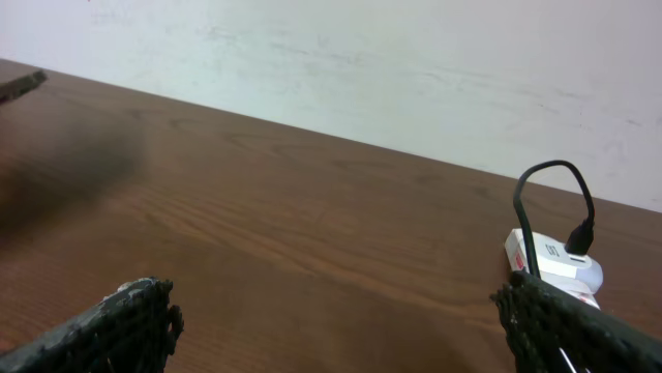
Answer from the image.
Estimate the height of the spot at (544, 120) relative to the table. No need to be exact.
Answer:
Approx. 10 centimetres.
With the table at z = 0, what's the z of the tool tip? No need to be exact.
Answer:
Approx. 17 centimetres.
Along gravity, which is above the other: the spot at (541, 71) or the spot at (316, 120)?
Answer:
The spot at (541, 71).
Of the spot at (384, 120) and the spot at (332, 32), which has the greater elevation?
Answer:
The spot at (332, 32).
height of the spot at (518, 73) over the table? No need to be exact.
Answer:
Approx. 16 centimetres.
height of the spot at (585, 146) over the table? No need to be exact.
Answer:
Approx. 7 centimetres.
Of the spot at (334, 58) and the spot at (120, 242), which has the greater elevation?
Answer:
The spot at (334, 58).
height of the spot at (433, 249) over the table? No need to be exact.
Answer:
Approx. 0 centimetres.
